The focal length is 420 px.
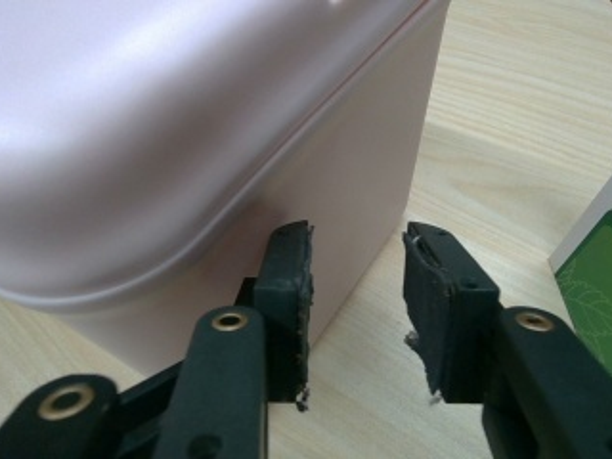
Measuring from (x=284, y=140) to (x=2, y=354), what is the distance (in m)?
0.200

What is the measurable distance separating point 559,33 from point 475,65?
3.34 inches

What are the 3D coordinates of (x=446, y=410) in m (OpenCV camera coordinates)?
(0.058, 0.075, 0.169)

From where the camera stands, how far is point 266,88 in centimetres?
8.5

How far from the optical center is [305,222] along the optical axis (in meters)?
0.099

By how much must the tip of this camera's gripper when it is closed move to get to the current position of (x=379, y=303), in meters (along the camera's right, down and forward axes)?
(0.022, 0.029, 0.087)

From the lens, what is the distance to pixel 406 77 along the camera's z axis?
122 millimetres

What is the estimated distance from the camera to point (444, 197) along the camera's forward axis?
9.18 inches

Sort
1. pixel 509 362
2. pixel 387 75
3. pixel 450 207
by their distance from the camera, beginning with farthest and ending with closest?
pixel 450 207 > pixel 387 75 > pixel 509 362

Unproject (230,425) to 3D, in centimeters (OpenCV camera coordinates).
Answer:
(-0.9, 2.3, 4.9)

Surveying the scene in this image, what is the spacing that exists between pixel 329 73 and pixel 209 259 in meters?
0.042

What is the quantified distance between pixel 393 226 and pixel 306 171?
5.26 inches

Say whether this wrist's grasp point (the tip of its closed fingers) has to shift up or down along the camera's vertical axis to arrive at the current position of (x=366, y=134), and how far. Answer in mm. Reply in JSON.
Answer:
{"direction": "up", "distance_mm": 32}

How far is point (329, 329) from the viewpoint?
7.64 inches

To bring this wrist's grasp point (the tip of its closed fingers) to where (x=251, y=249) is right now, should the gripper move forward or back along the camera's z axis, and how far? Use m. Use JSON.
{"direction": "back", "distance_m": 0.025}

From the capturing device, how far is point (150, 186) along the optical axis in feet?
0.243

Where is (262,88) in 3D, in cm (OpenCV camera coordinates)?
(-0.9, -2.8, 8.4)

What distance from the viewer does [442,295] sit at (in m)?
0.076

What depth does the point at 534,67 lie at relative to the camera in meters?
0.296

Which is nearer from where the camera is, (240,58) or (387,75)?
(240,58)

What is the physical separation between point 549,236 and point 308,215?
6.63 inches

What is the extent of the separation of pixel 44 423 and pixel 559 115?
1.008 ft

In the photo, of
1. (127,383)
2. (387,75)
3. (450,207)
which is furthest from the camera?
(450,207)

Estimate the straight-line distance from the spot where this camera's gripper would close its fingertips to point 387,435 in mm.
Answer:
96

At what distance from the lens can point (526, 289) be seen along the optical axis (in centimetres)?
19.6

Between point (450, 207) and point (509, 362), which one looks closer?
point (509, 362)

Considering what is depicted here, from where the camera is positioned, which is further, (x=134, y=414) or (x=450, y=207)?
(x=450, y=207)
